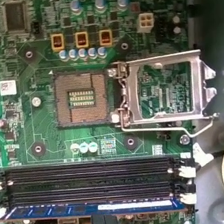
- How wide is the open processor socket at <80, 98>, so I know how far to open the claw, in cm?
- 4.0 centimeters
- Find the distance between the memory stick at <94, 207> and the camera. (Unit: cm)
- 20.7 centimeters
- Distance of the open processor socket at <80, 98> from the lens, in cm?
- 21.6 centimeters
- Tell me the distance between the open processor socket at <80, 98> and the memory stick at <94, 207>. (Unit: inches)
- 3.4 inches
